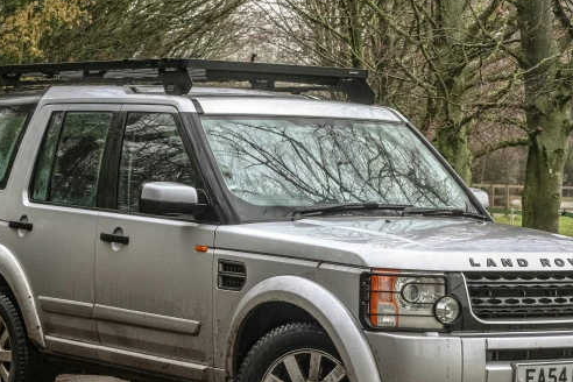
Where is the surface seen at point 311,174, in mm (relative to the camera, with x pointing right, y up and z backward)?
(142, 96, -7723)

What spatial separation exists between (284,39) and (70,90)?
1355cm

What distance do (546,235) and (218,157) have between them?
1869mm

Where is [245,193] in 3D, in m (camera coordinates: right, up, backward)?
(-0.23, -0.02, -7.52)

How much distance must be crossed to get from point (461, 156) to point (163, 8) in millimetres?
7538

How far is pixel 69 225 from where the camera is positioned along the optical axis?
847 centimetres

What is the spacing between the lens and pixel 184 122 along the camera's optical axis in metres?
7.83

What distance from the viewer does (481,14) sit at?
56.7 feet

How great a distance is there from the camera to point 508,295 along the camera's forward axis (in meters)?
6.53

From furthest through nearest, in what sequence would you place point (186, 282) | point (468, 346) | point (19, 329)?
1. point (19, 329)
2. point (186, 282)
3. point (468, 346)

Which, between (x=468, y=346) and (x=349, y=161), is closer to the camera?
(x=468, y=346)

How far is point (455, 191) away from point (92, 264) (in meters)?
2.24

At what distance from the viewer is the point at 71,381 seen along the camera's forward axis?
11340 millimetres

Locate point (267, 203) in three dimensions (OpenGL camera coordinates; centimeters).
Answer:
(-11, -7, -748)

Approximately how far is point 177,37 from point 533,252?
18366 mm

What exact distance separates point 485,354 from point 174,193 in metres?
1.91

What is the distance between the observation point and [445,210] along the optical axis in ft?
25.7

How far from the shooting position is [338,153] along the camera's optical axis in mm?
7906

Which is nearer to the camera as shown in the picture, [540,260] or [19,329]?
[540,260]

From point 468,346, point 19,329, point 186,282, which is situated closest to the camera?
point 468,346

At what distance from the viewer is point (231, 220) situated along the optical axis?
24.1ft

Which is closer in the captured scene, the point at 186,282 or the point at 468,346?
the point at 468,346

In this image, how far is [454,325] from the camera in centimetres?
640
